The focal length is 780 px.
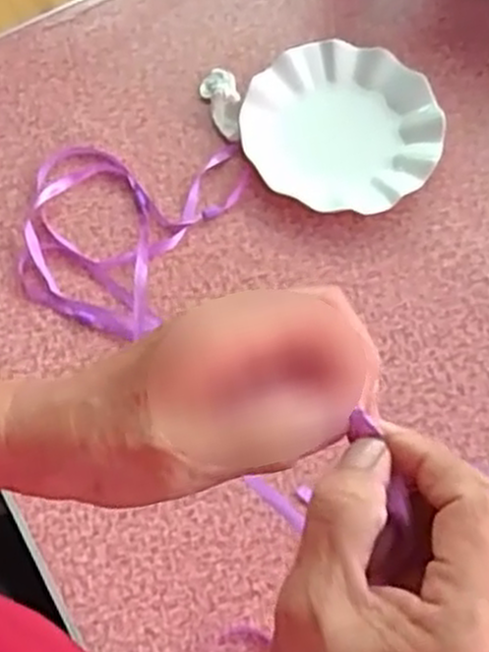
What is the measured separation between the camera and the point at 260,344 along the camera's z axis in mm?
282

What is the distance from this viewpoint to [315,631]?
0.252 metres

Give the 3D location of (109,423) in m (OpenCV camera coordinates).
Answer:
(-0.047, 0.032, 0.279)

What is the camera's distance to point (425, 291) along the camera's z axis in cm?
67.5

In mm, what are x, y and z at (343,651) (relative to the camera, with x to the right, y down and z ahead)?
(30, 96, 248)

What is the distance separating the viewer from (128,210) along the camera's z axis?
705 millimetres

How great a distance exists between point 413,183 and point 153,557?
1.251 ft

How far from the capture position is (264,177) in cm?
69.7

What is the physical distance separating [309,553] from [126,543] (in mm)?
376

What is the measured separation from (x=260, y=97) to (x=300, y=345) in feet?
1.616

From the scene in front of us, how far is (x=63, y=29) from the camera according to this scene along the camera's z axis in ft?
2.566

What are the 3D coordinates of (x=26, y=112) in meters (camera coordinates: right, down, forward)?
(-0.213, -0.211, 0.749)

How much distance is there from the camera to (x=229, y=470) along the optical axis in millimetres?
273

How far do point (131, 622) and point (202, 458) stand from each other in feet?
1.194

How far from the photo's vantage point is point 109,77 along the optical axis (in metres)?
0.760

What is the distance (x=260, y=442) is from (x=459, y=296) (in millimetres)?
444

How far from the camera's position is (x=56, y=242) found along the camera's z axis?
693 millimetres

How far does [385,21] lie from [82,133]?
0.330 meters
